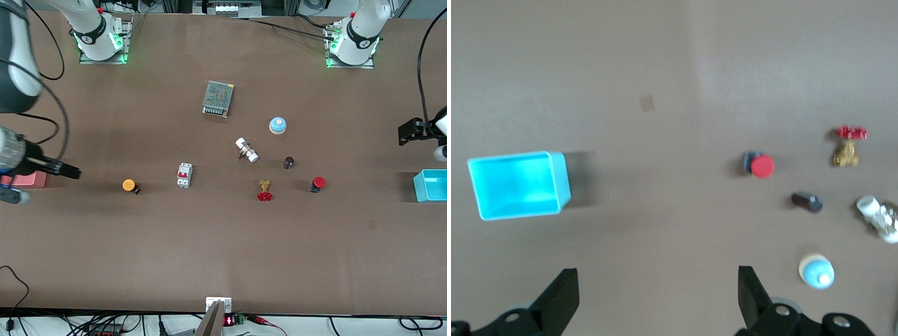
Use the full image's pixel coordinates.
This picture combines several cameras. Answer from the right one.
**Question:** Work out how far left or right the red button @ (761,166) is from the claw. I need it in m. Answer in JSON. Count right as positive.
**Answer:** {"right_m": 0.152}

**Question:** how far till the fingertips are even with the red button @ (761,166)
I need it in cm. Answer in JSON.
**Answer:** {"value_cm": 29.4}

